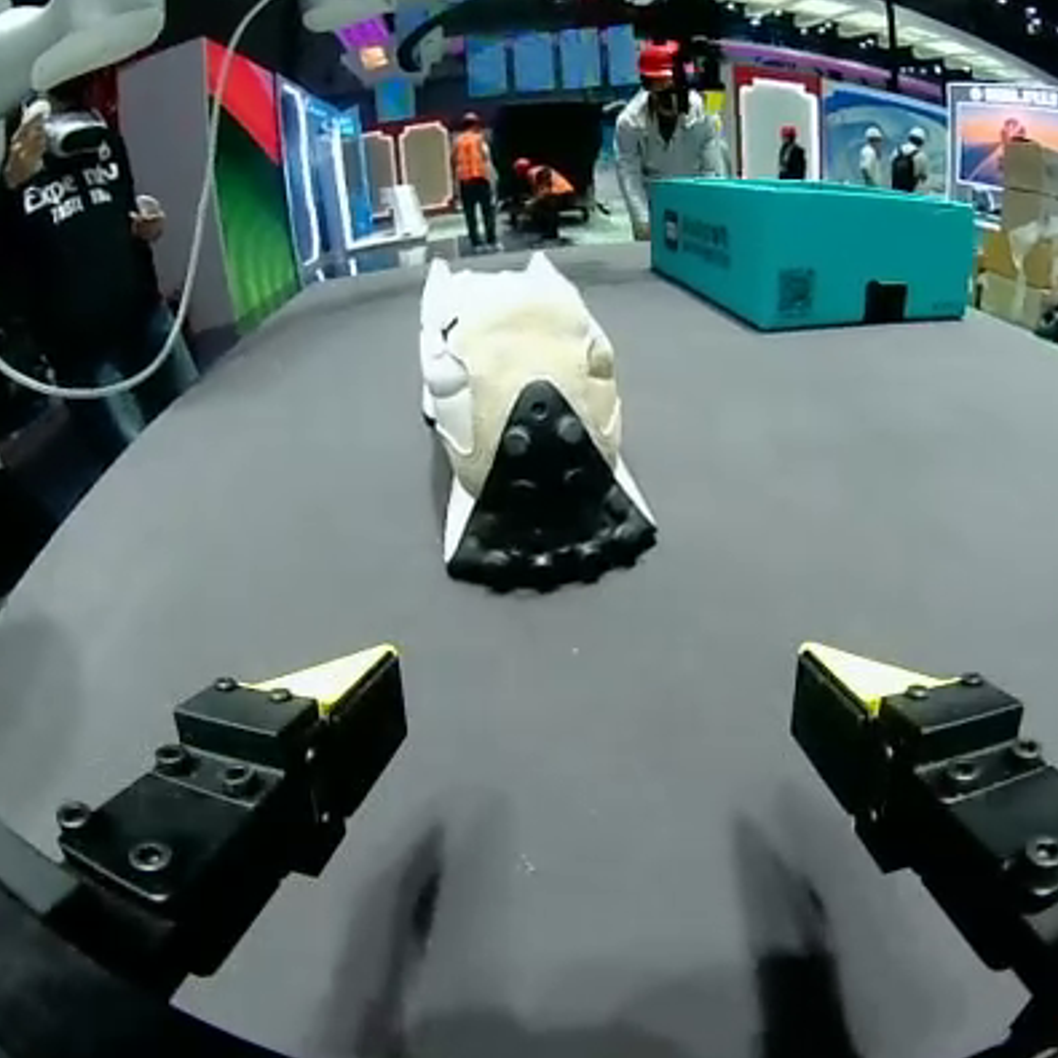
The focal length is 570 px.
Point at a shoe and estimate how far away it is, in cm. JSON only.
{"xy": [547, 512], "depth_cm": 21.5}
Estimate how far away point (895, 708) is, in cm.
6.4
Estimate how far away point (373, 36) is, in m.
4.872
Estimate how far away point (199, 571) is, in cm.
23.7
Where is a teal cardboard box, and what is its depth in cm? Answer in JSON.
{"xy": [791, 253], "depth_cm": 49.2}
